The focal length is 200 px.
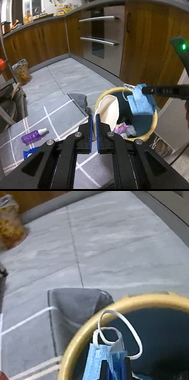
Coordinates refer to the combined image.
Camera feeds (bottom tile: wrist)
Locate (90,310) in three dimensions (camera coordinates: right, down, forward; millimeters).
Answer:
(-9, 59, 476)

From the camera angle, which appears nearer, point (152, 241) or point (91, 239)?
point (152, 241)

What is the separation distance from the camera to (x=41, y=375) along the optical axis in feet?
1.02

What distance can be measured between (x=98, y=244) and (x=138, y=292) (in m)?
0.37

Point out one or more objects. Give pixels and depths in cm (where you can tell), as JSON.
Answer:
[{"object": "crumpled blue face mask", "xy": [98, 362]}, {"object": "yellow-rimmed round bin", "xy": [63, 362], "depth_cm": 27.8}]

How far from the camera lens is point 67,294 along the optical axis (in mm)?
462

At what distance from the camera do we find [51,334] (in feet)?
1.18

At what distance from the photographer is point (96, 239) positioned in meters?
0.97

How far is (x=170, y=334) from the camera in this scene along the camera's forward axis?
337 millimetres

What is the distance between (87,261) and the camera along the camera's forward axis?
0.88 metres

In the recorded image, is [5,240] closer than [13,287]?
No

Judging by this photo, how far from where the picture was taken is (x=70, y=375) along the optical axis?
0.27m

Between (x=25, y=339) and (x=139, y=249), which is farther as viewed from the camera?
(x=139, y=249)

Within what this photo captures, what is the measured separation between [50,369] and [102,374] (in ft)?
0.81

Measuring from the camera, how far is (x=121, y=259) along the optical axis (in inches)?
31.98

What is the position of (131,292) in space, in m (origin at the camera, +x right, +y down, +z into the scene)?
(0.124, 0.022, 0.677)

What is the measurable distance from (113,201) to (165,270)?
737mm

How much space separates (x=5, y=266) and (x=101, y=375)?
115.0 centimetres
